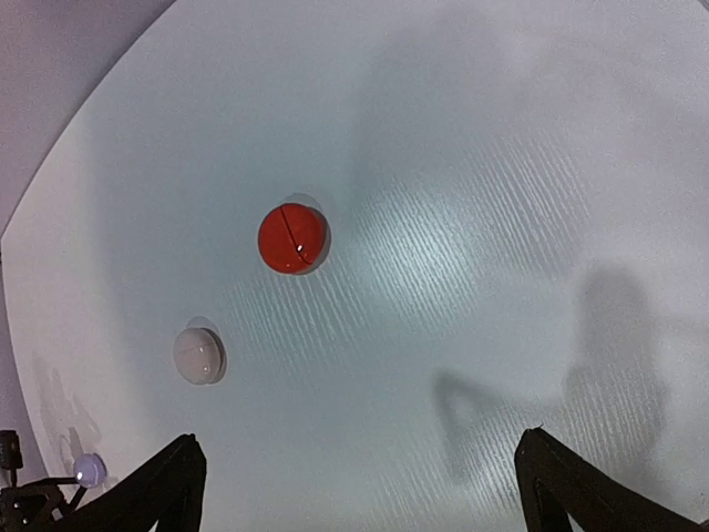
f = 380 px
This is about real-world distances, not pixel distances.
Input: Give me the direct distance from pixel (x=146, y=452) to pixel (x=516, y=206). Roughly is fine.
Output: 0.43 meters.
Input: which one closer to camera, pixel (x=211, y=33) or pixel (x=516, y=206)?
Output: Pixel (x=516, y=206).
Input: Give me the depth of pixel (x=65, y=470). Roughly is fine.
Output: 0.44 meters.
Input: Which object lies further away from the lens, pixel (x=213, y=61) or pixel (x=649, y=293)?
Output: Pixel (x=213, y=61).
Input: How much farther than pixel (x=565, y=258) is pixel (x=146, y=452) from the camera? Roughly is fine.
Output: 0.14 meters.
Input: Please give distance of pixel (x=213, y=61) from pixel (x=649, y=293). Roughly is fine.
Output: 0.41 meters.
